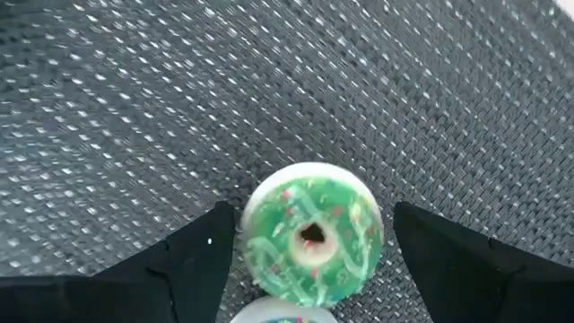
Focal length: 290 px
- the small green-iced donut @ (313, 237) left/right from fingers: 0.2 centimetres to the left
